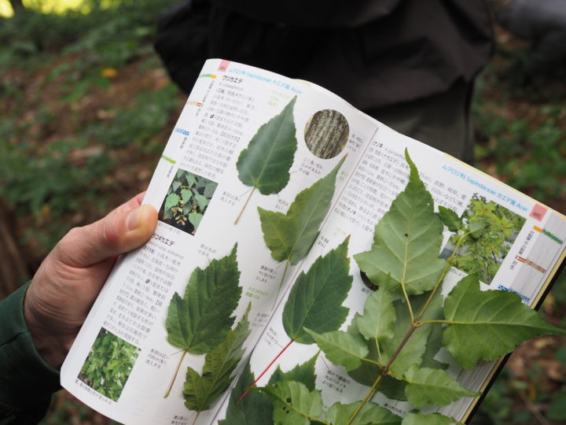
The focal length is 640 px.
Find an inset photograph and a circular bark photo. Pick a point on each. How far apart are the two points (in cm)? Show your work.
Inset photograph: at (486, 242), depth ~ 34.9 cm
Circular bark photo: at (326, 133), depth ~ 35.5 cm
Difference in the image plane ~ 10.5 cm
Depth difference = 35.5 - 34.9 = 0.6 cm
Distance = sqrt(difference in the image plane**2 + depth difference**2) = sqrt(10.5**2 + 0.6**2) = 10.5 cm
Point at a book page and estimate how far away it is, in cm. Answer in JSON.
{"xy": [209, 236], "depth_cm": 34.8}
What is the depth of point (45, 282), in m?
0.413
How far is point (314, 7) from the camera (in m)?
0.468
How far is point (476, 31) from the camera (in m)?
0.514
